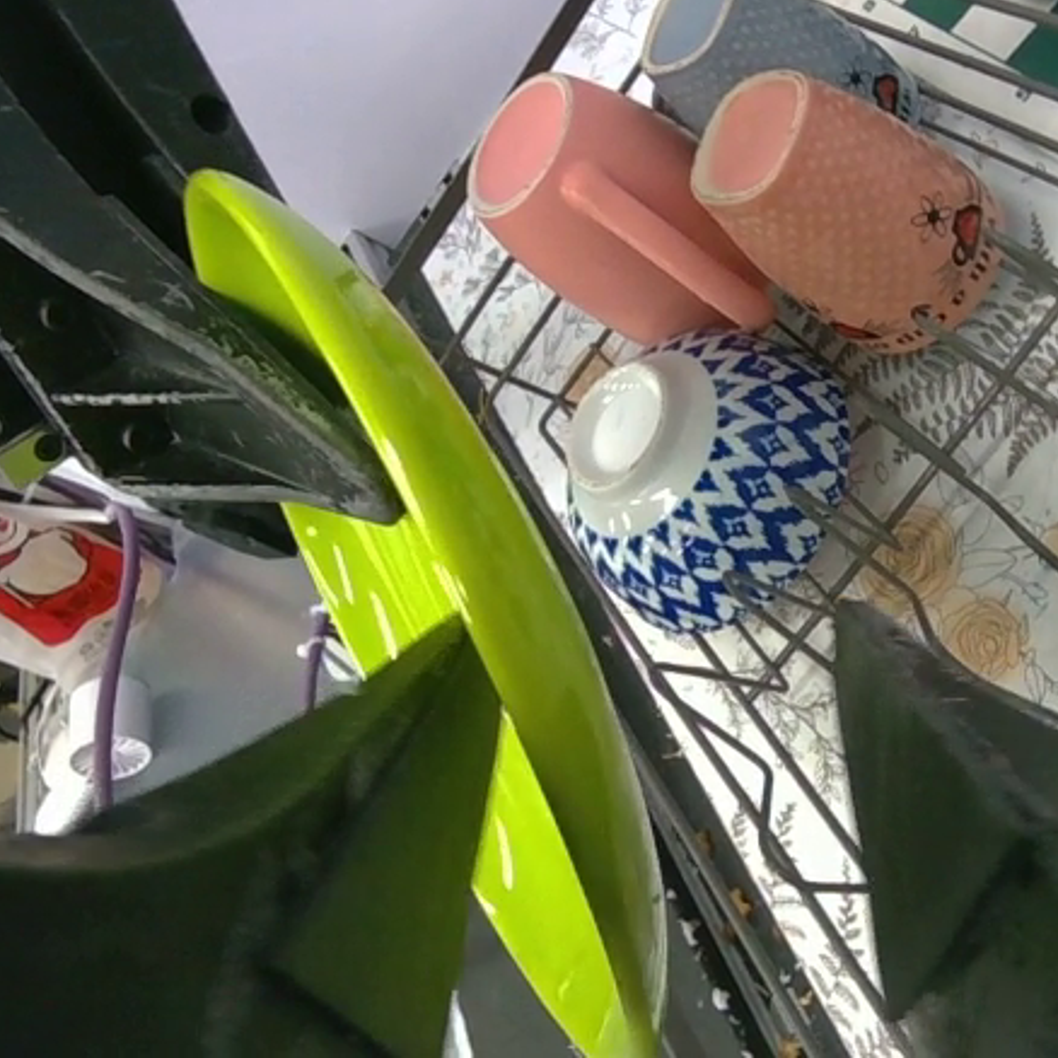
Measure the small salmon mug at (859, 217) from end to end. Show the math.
Physical size ≈ 10.2 cm
Opposite edges: (716, 115), (979, 303)
Apparent size = sqrt((979 - 716)^2 + (303 - 115)^2) = 323 px
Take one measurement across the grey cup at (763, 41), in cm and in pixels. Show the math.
Physical size ≈ 7.8 cm
Opposite edges: (642, 50), (867, 35)
Apparent size = sqrt((867 - 642)^2 + (50 - 35)^2) = 225 px
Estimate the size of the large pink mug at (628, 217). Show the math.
Physical size ≈ 12.7 cm
Opposite edges: (491, 126), (774, 315)
Apparent size = sqrt((774 - 491)^2 + (315 - 126)^2) = 340 px
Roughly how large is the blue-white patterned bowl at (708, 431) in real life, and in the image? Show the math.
Physical size ≈ 10.3 cm
Opposite edges: (710, 332), (710, 629)
Apparent size = 629 - 332 = 297 px
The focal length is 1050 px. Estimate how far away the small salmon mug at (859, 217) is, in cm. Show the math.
Depth = focal length * physical size / apparent size = 1050 * 10.2 / 323 = 33.2 cm
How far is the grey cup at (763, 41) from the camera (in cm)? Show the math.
Depth = focal length * physical size / apparent size = 1050 * 7.8 / 225 = 36.4 cm
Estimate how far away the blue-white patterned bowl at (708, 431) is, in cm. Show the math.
Depth = focal length * physical size / apparent size = 1050 * 10.3 / 297 = 36.4 cm
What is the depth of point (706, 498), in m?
0.34
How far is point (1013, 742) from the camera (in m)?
0.09
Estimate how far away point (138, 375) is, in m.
0.20
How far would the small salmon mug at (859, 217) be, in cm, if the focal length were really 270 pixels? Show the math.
Depth = focal length * physical size / apparent size = 270 * 10.2 / 323 = 8.5 cm
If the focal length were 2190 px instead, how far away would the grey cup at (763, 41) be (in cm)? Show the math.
Depth = focal length * physical size / apparent size = 2190 * 7.8 / 225 = 75.9 cm
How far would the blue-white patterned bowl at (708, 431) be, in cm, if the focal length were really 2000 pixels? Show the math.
Depth = focal length * physical size / apparent size = 2000 * 10.3 / 297 = 69.4 cm
